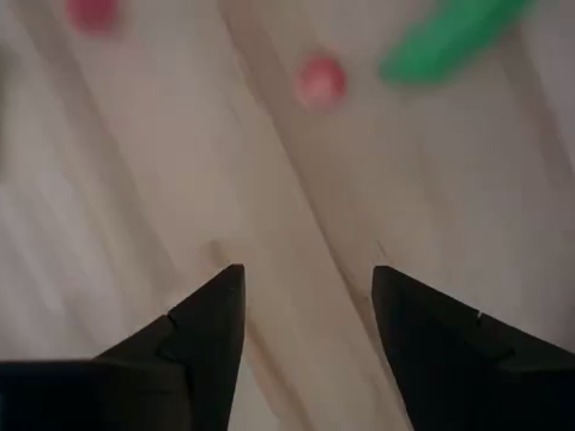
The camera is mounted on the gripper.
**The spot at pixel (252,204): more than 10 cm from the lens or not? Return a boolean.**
true

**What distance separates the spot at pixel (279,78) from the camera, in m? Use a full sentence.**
Looking through the camera, the spot at pixel (279,78) is about 0.235 m away.

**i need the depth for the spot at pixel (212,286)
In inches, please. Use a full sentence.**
The distance between the lens and the spot at pixel (212,286) is 3.5 in.

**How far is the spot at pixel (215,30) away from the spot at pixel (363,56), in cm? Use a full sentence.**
The direct distance between the spot at pixel (215,30) and the spot at pixel (363,56) works out to 9.3 cm.

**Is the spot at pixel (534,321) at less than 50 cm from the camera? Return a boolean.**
true

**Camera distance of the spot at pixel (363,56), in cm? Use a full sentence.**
Looking through the camera, the spot at pixel (363,56) is about 22.1 cm away.

